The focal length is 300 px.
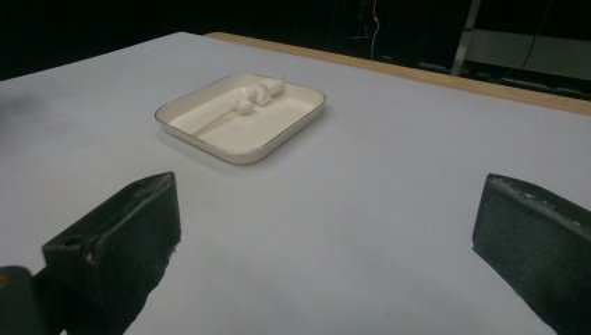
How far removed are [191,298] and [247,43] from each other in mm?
582

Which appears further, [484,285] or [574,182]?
[574,182]

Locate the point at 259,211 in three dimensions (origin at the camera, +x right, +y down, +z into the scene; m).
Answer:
(-0.027, 0.034, 0.232)

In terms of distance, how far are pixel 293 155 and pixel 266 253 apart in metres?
0.111

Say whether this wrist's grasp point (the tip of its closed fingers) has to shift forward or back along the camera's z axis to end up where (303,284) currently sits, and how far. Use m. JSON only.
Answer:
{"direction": "forward", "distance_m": 0.071}

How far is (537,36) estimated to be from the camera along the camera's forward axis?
131.2 cm

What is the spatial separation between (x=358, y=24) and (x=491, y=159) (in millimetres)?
1677

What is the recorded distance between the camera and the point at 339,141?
0.998 feet

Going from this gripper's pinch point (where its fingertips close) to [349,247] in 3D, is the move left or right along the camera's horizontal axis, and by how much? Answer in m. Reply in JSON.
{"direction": "right", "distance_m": 0.027}

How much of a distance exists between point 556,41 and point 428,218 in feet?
5.148

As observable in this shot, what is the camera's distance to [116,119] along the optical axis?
0.359 meters

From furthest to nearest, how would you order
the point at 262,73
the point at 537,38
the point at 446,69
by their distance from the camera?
the point at 446,69 → the point at 537,38 → the point at 262,73

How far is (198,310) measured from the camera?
173 mm

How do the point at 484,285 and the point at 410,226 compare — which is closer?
the point at 484,285

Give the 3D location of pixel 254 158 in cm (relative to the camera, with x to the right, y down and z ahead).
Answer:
(-3.6, -0.8, 27.2)

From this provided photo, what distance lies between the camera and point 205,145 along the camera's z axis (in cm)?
28.1

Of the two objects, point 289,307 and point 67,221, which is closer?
point 289,307

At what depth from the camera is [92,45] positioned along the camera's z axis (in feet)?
3.029

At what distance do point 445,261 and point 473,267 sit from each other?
16 mm

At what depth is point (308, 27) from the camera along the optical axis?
159.2 cm

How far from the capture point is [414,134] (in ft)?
1.011

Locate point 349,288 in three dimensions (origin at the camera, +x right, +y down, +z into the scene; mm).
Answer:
(32, 72, 180)

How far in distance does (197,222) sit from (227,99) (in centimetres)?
20.5

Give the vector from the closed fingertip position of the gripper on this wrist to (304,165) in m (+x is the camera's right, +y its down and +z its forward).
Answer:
(0.000, -0.008, 0.163)

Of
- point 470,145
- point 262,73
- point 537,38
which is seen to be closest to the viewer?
point 470,145

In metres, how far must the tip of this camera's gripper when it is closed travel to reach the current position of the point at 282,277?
0.099

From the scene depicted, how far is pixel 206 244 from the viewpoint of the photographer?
209mm
